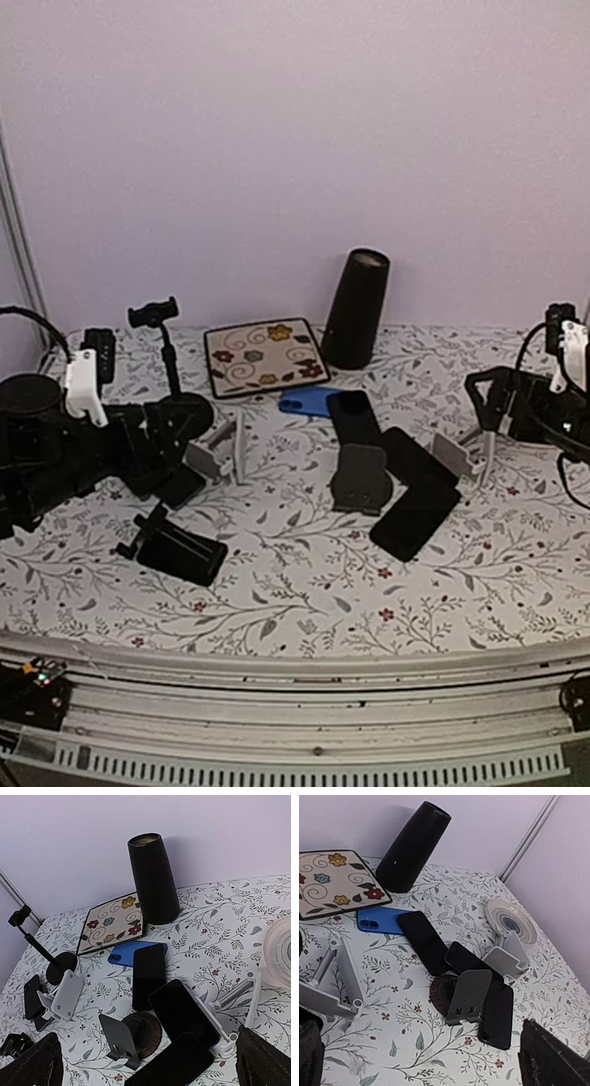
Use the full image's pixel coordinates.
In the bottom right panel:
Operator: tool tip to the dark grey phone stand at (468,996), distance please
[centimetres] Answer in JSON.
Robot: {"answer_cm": 29.9}
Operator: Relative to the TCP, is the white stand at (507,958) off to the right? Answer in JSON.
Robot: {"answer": true}
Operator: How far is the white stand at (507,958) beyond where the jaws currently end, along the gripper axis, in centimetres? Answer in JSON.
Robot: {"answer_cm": 33.0}
